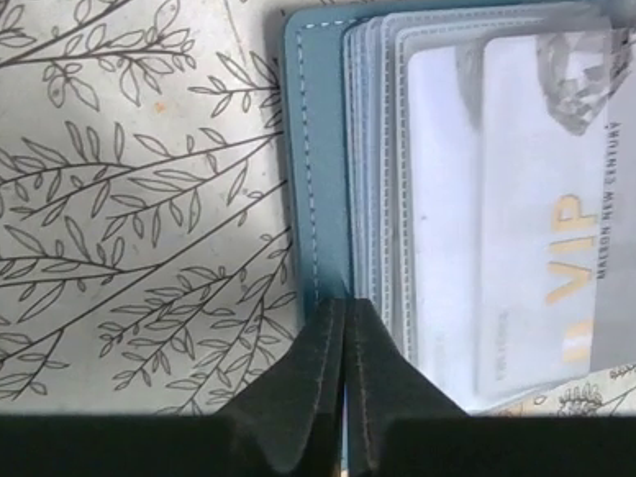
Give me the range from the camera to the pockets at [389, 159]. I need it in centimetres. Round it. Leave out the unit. 14
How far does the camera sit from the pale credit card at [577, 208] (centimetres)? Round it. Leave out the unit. 16
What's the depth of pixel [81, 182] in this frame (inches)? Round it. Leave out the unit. 5
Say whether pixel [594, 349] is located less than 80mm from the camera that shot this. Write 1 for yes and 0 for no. 0
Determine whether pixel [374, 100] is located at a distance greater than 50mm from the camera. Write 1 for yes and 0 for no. 1
